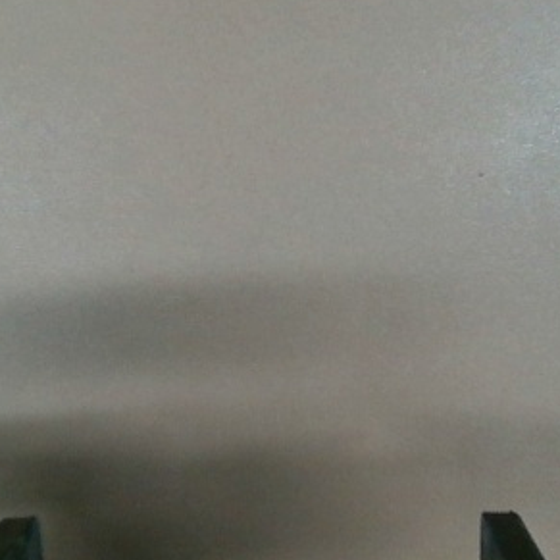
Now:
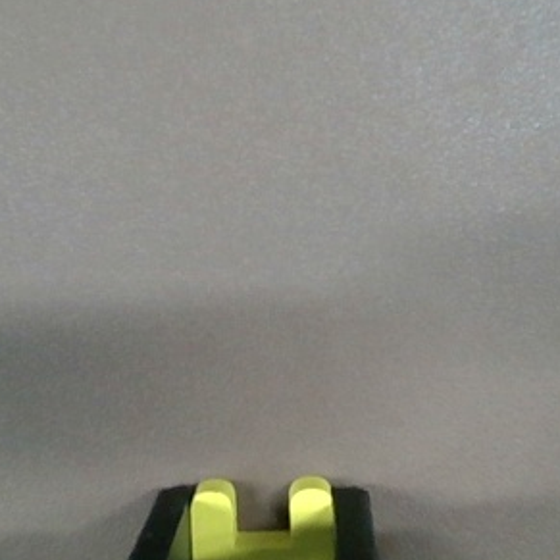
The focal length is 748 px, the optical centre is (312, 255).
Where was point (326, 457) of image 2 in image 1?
out of view
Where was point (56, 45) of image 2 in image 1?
out of view
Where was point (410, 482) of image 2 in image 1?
out of view
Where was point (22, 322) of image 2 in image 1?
out of view
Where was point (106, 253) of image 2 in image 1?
out of view
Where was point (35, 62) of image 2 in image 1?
out of view
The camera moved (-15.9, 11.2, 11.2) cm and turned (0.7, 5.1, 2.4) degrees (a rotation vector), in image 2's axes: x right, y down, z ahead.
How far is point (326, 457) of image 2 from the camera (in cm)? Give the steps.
In image 1: out of view, so can't triangulate
Depth ≈ 15.9 cm
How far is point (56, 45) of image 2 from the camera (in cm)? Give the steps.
In image 1: out of view, so can't triangulate
Depth ≈ 15.5 cm
